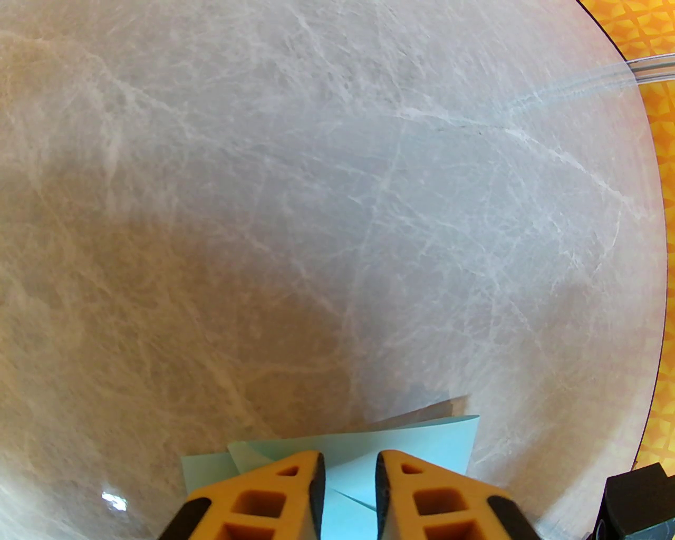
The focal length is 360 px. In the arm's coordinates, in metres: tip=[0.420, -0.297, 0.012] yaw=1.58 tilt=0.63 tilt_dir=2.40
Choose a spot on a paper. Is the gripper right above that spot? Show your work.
Paper: pixel (444, 443)
Spot straight below the gripper: (318, 445)
Offset right in the picture ~ 0.049 m
Offset up in the picture ~ -0.012 m
Picture right, in the arm's axes = (cos(yaw), sin(yaw)) = (cos(1.58), sin(1.58)) = (-0.009, 1.000)
Picture up, in the arm's axes = (-sin(yaw), cos(yaw)) = (-1.000, -0.009)
Move = offset right * picture right + offset up * picture up = 0.049 * (-0.009, 1.000) + (-0.012) * (-1.000, -0.009) = (0.012, 0.049) m
Target = tip + move = (0.420, -0.297) + (0.012, 0.049) = (0.432, -0.248) m
Distance to move = sqrt(0.012**2 + 0.049**2) = 0.050 m
Lined up (within 0.02 m)? 0.050 >= 0.02, so no
